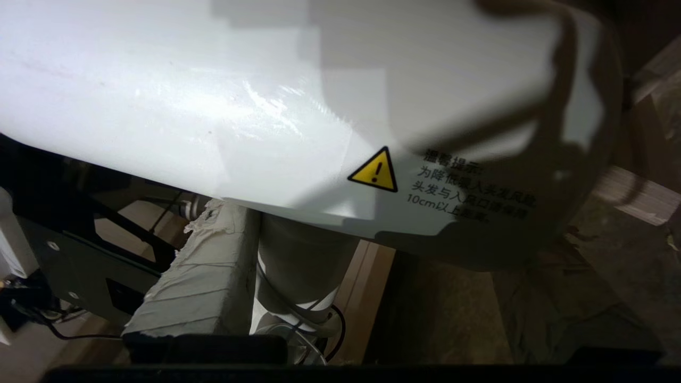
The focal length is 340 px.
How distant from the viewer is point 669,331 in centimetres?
26.0

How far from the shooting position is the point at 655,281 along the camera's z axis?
286 mm

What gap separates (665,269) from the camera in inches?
11.10

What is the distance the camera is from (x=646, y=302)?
0.940ft

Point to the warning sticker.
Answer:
(373, 171)

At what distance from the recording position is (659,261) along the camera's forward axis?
0.291m

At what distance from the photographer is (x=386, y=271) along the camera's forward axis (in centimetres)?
85.3
